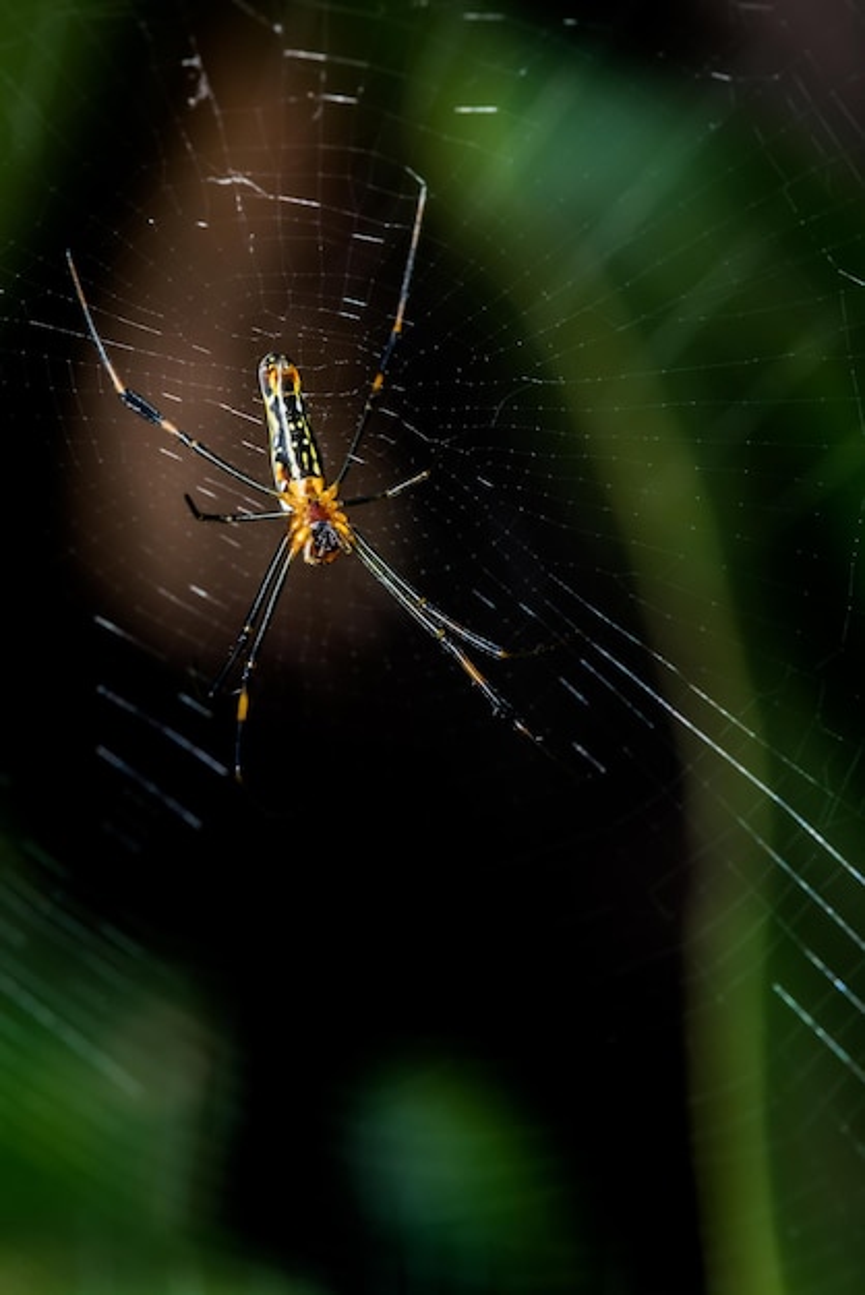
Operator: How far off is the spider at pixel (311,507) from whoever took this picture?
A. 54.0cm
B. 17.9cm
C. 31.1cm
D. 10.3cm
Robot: C.
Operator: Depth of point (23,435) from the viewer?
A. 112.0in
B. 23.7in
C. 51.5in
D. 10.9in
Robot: D.
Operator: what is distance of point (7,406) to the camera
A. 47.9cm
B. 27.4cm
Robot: B.
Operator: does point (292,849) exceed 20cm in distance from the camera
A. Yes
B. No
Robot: A.
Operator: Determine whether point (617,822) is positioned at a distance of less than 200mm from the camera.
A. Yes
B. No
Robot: B.
